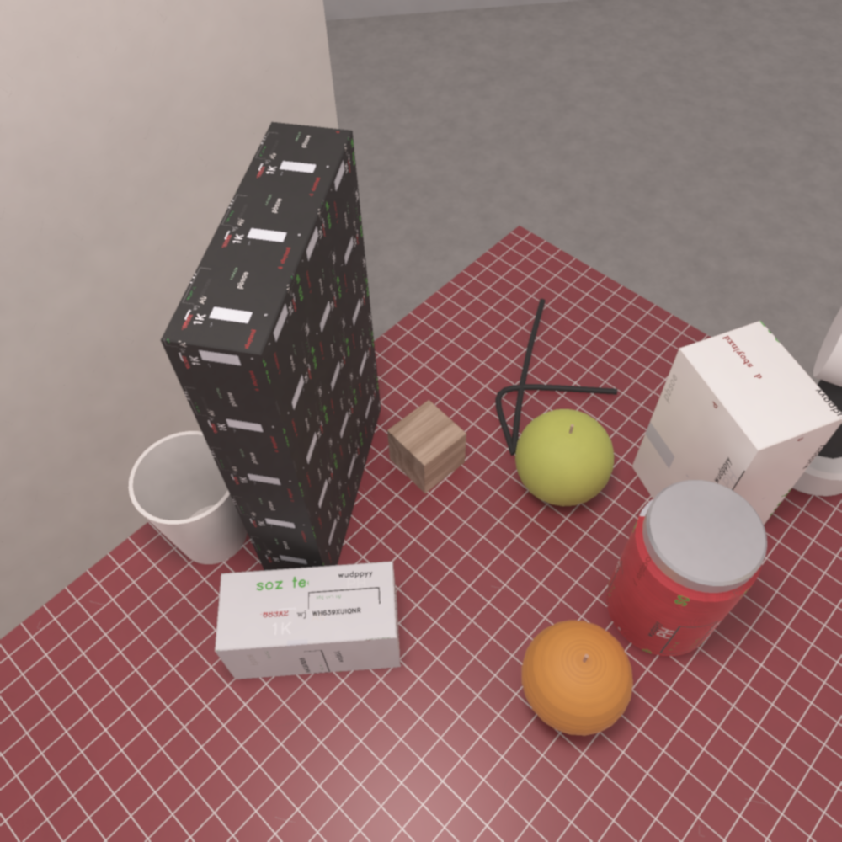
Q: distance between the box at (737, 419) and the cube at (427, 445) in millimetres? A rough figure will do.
Around 249 millimeters
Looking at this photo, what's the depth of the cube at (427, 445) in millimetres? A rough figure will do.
Around 656 millimeters
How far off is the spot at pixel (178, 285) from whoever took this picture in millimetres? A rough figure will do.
Around 981 millimeters
